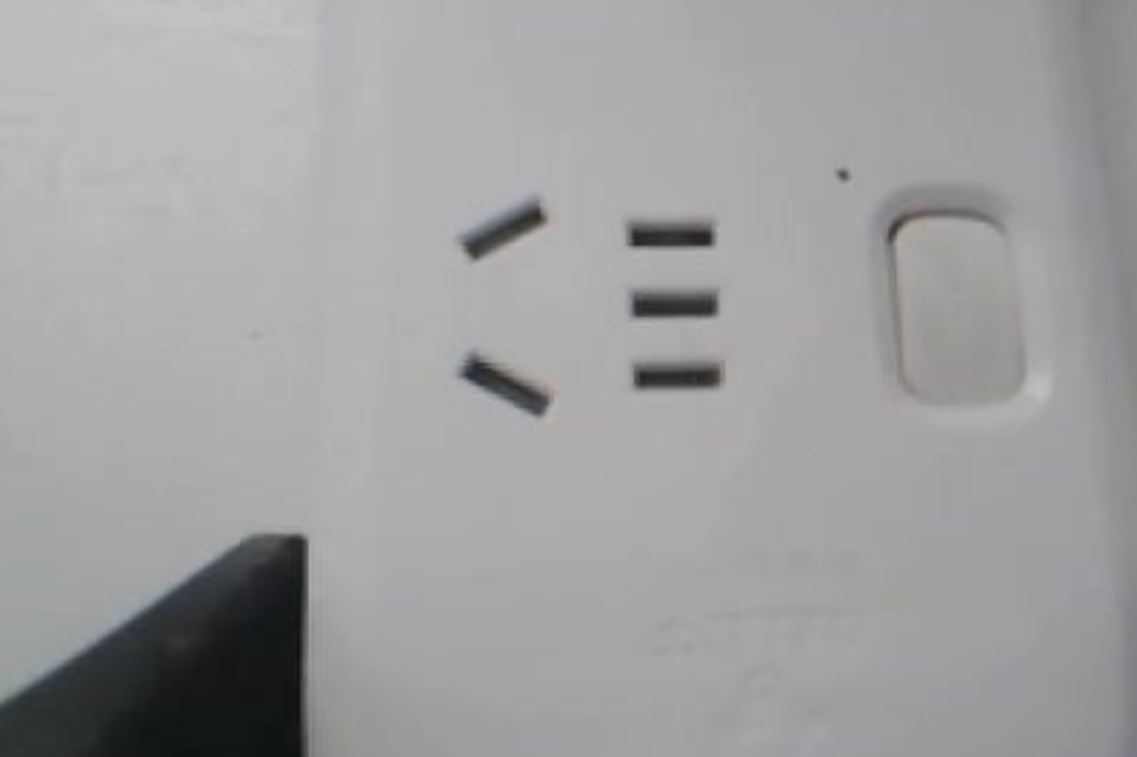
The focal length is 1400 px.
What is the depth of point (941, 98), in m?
0.13
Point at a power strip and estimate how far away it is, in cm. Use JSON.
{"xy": [738, 595], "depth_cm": 11.3}
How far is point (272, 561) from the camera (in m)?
0.11
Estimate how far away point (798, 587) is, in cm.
11.4
